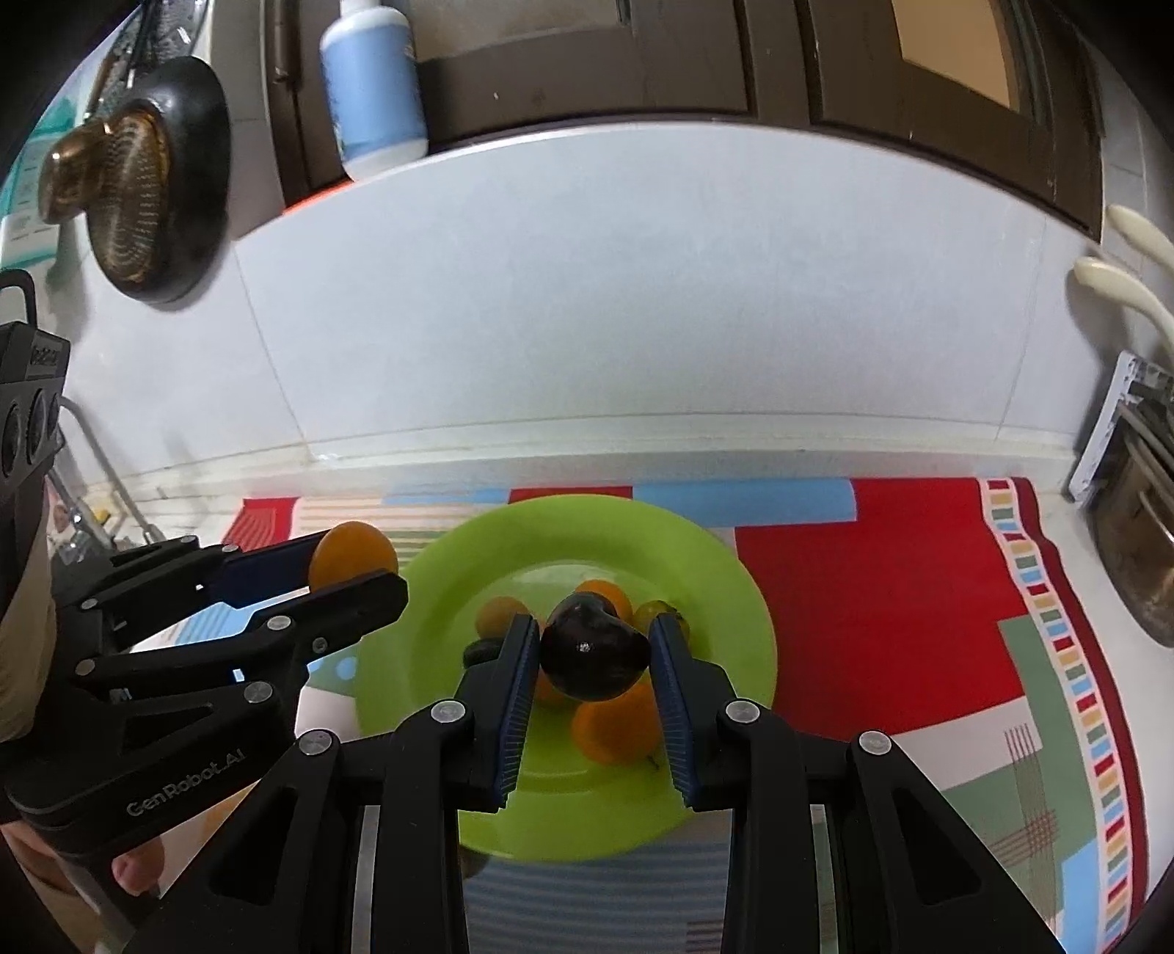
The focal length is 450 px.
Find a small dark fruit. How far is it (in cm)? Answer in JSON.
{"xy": [593, 657], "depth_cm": 11.2}
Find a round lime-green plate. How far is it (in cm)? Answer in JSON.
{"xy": [572, 809], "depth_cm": 15.9}
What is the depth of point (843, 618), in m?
0.225
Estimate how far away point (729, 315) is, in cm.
24.3
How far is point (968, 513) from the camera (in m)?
0.255
